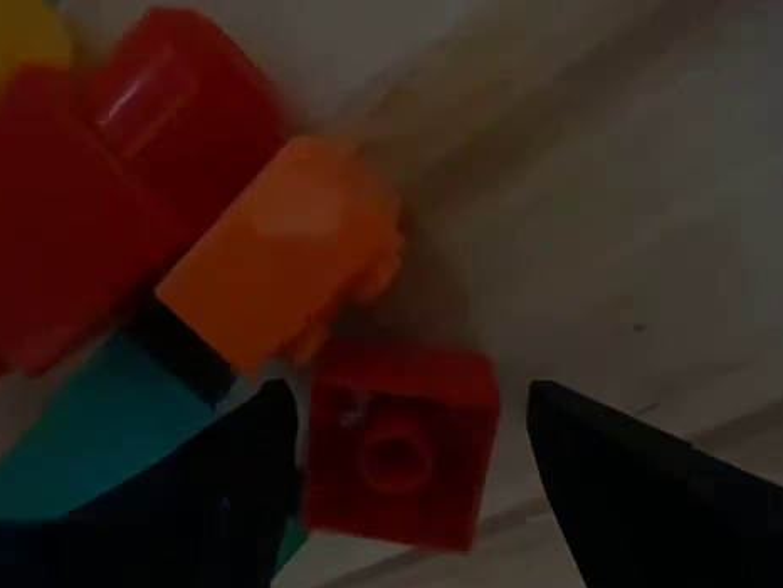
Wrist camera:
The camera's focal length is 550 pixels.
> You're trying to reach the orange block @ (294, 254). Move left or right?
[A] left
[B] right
A
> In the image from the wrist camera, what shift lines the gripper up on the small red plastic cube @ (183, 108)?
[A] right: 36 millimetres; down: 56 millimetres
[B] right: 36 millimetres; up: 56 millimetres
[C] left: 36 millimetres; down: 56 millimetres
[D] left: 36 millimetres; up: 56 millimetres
D
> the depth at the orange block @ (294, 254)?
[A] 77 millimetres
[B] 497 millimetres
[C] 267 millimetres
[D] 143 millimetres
A
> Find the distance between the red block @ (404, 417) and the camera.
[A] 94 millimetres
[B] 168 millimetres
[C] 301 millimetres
A
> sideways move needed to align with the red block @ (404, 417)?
Left: 4 millimetres
